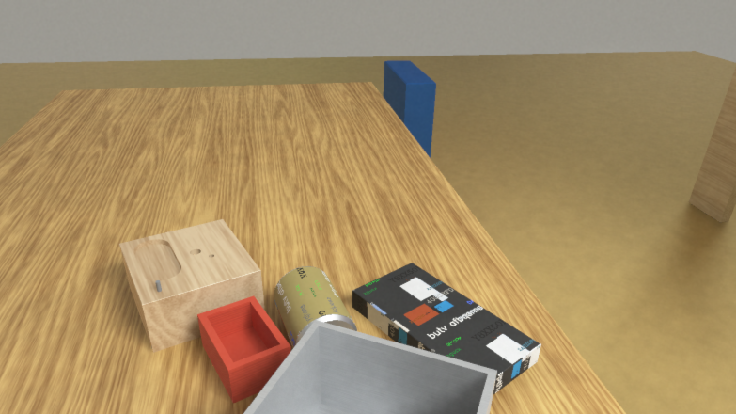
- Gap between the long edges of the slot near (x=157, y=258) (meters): 0.045
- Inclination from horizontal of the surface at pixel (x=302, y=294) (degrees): 21
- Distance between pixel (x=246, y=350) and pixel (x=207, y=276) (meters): 0.103
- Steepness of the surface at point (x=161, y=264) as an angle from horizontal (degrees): 0
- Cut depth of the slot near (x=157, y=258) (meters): 0.007
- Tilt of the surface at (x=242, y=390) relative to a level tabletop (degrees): 90
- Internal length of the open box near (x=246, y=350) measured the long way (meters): 0.089
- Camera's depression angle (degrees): 27
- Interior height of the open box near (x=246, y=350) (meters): 0.039
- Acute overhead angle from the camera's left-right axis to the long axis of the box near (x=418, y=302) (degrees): 51
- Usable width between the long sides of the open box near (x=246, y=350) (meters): 0.053
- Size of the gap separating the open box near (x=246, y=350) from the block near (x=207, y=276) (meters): 0.015
